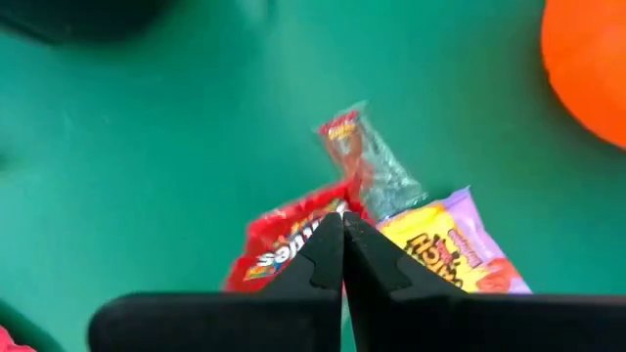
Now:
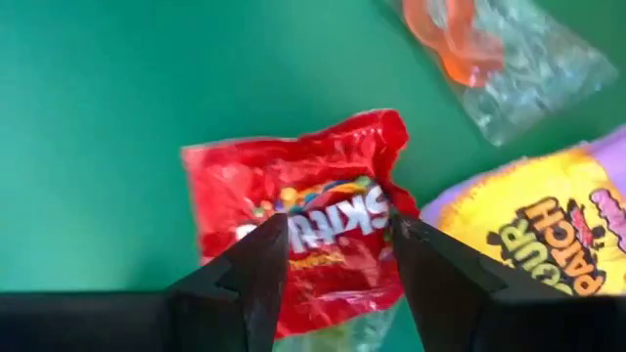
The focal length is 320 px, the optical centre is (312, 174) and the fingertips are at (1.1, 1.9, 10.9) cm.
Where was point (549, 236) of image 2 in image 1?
[425, 256]
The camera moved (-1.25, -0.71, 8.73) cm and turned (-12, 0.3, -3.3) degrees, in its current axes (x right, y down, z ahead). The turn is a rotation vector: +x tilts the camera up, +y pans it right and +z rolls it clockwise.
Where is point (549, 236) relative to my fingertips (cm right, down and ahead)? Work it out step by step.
In image 1: (425, 256)
Lens distortion: small
With the camera's turn undone = (425, 256) rotated by (12, -0.3, 3.3) degrees = (417, 193)
Parallax in x = 417 - 549 = -132 px
Pixels from centre = 417 - 312 = 105 px
Depth = (focal length * move right - pixels from centre * move ahead) / parallax = (320 * (-1.25) - 105 * 8.73) / (-132) = (-400 - 916.65) / (-132) = -1316.65 / (-132) = 10.0 cm
Right of the camera = (x - centre x) * depth / focal length = (549 - 312) * 10.0 / 320 = 7.4 cm
Down from the camera = (y - centre y) * depth / focal length = (236 - 174) * 10.0 / 320 = 1.9 cm
Offset = (right, down, depth) - fingertips = (7.4, 1.9, 10.0) - (1.1, 1.9, 10.9) = (6.3, 0.0, -0.9) cm
Between the fingers? no
